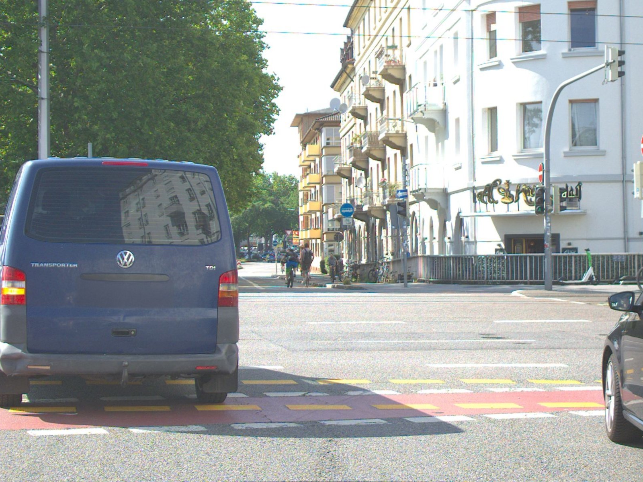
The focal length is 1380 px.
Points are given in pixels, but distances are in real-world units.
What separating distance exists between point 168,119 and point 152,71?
1.91 meters

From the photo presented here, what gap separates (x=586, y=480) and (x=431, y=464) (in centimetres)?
100

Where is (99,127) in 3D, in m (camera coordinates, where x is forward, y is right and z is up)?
(45.20, -7.28, 3.70)

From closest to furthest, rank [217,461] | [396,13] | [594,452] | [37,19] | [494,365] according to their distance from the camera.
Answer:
[217,461], [594,452], [494,365], [37,19], [396,13]

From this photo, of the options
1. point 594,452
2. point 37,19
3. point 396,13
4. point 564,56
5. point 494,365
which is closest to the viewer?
point 594,452

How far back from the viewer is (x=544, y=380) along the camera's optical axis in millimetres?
13651

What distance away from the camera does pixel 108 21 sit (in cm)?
4386

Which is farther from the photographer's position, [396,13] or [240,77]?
[396,13]

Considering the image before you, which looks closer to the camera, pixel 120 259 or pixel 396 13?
pixel 120 259

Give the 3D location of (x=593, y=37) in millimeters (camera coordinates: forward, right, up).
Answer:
(51219, 10123, 7511)

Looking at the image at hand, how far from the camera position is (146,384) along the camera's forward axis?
997 cm

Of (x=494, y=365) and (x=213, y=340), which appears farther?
(x=494, y=365)

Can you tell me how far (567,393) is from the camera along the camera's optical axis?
12425 mm

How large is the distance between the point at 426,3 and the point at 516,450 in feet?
192

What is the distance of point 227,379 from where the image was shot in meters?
9.95

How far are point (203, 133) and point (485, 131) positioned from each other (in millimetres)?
11638

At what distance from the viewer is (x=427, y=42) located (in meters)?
66.1

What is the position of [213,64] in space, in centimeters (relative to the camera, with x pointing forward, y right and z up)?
(4676, -367, 598)

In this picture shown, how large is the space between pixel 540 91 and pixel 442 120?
11538mm

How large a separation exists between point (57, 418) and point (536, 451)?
3620mm

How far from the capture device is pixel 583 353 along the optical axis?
54.0 feet

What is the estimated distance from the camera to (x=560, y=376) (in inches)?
553

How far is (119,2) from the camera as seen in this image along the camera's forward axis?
4427 cm
